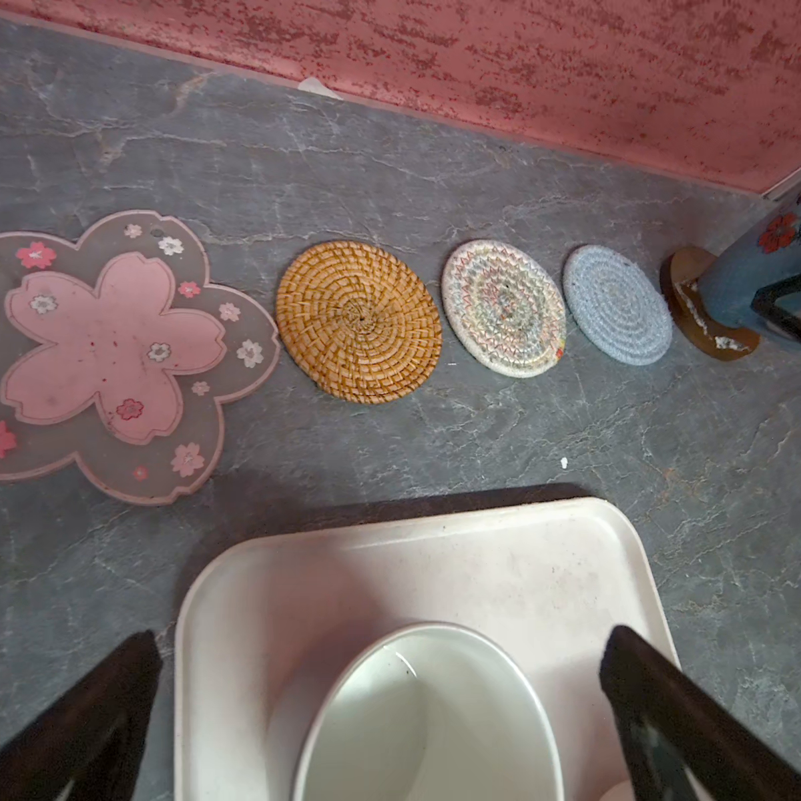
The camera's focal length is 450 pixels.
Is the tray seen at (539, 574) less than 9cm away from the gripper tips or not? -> no
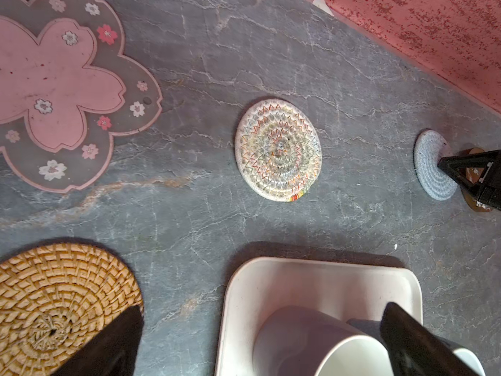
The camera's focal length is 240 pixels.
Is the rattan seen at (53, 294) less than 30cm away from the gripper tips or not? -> yes
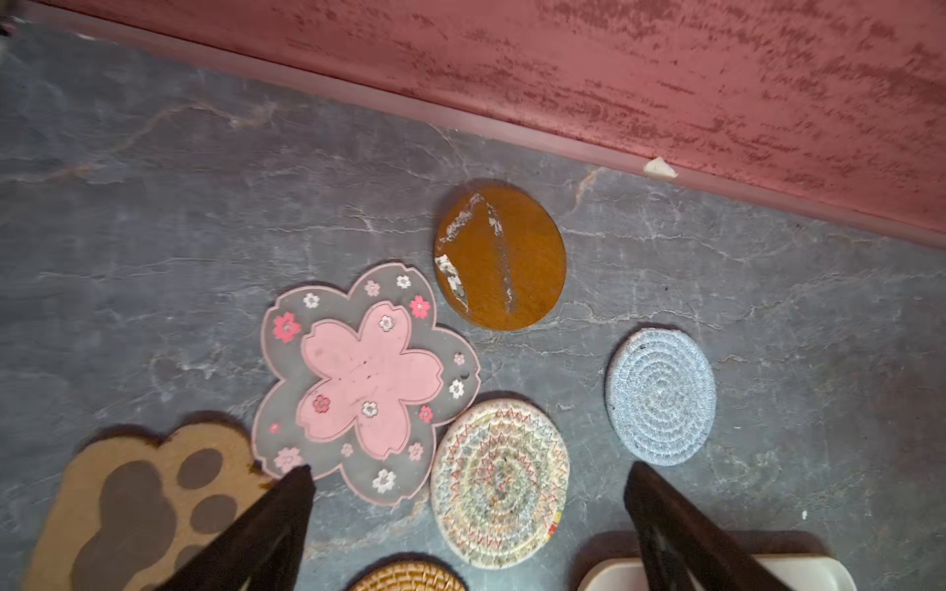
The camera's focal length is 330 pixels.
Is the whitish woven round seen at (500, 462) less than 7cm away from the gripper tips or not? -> no
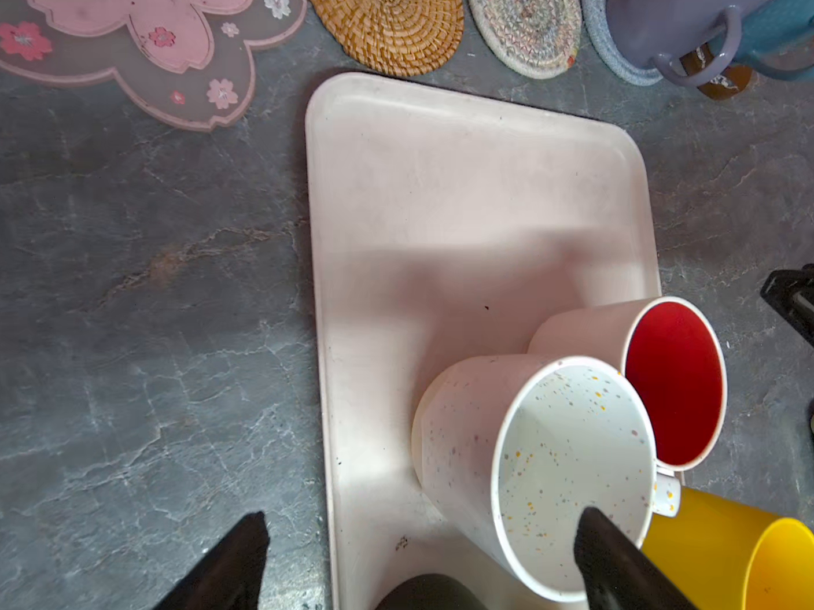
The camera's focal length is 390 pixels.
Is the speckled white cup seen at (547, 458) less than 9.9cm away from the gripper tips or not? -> no
